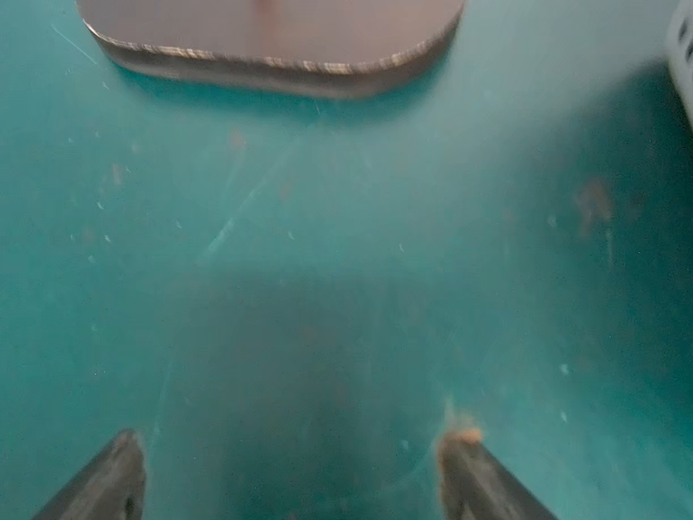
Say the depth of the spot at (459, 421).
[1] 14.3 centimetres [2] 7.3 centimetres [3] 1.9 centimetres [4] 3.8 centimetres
1
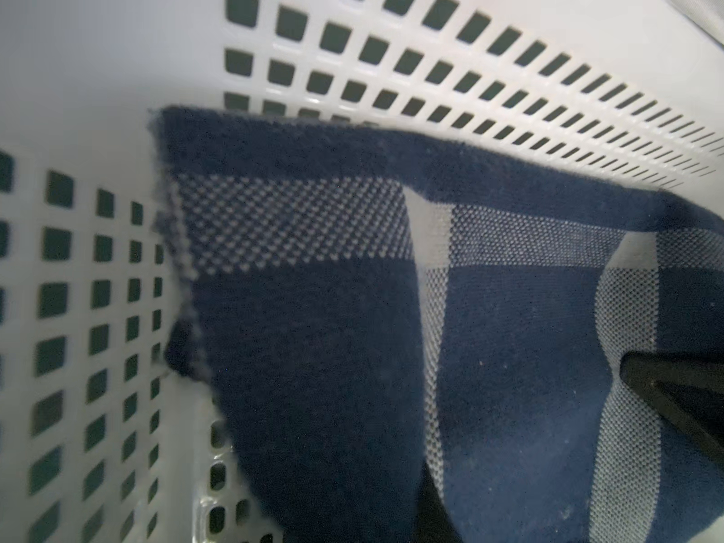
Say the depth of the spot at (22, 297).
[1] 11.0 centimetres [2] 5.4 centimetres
2
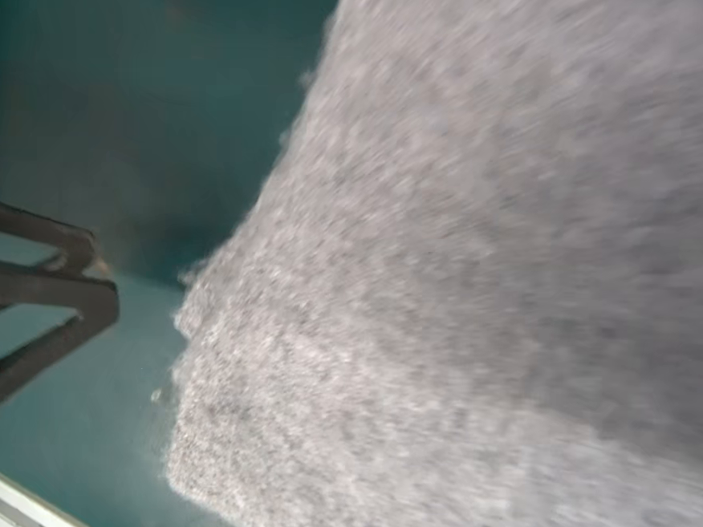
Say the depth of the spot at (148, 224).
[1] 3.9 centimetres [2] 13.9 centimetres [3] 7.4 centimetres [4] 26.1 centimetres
4
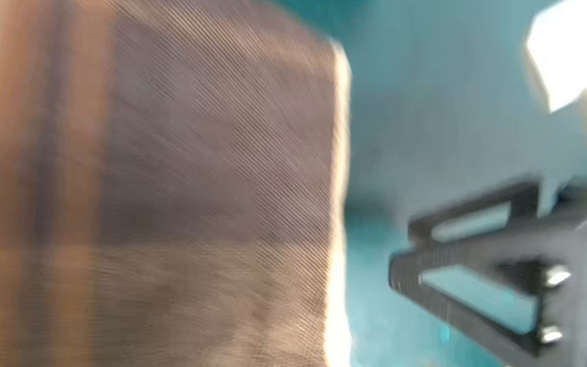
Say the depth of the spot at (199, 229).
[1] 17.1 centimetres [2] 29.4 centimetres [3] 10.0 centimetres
1
